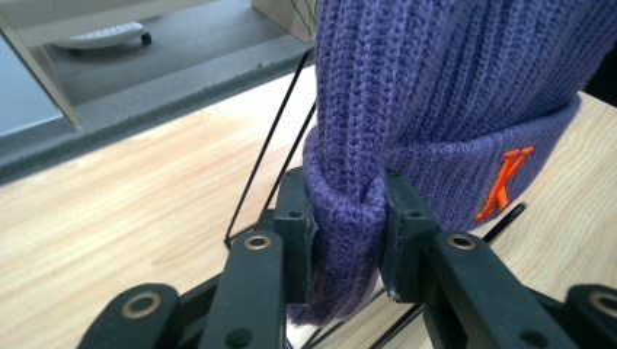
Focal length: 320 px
closer to camera (the spot at 211,160 vs the spot at 399,192) ... the spot at 399,192
the spot at 576,266 compared to the spot at 399,48, nearer ... the spot at 399,48
